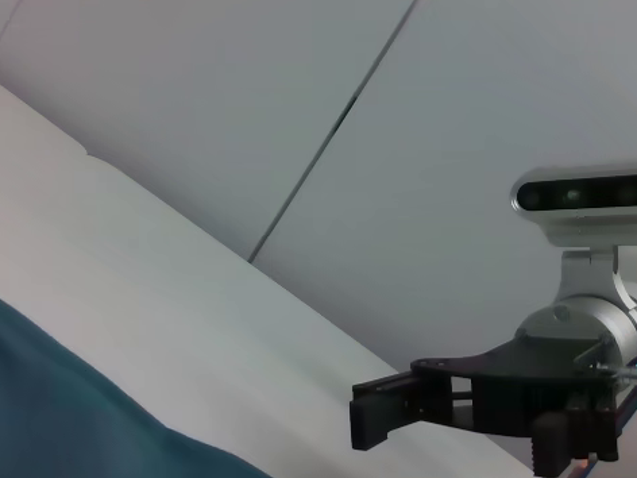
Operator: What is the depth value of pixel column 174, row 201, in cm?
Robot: 88.9
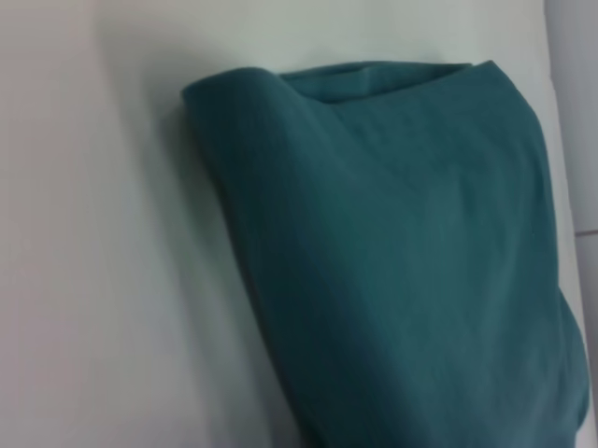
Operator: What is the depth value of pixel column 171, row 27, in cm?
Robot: 16.3
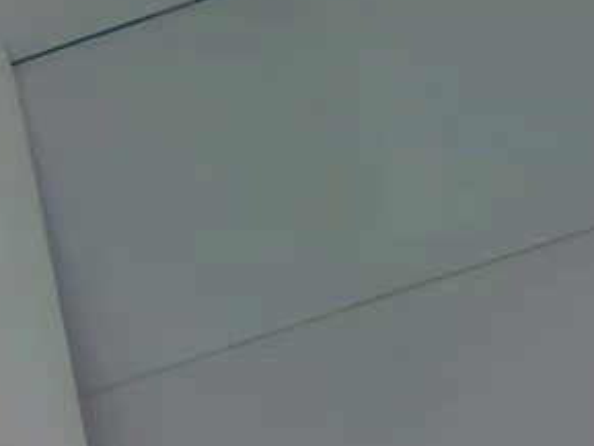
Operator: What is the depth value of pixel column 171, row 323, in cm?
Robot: 111.1
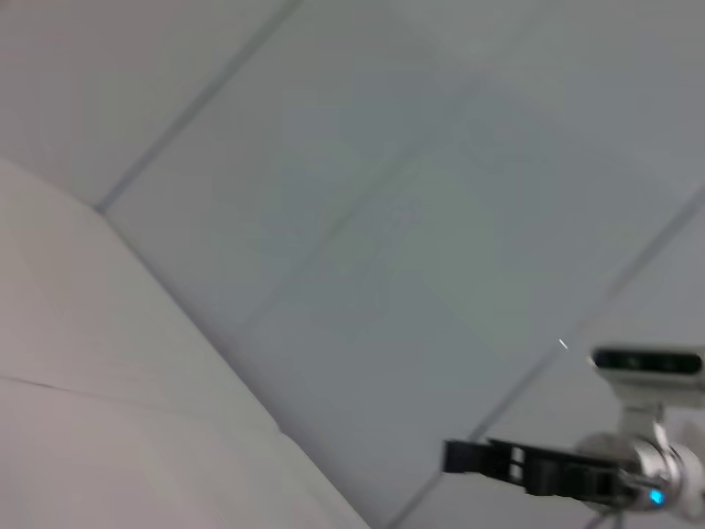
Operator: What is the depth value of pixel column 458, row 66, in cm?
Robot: 107.1
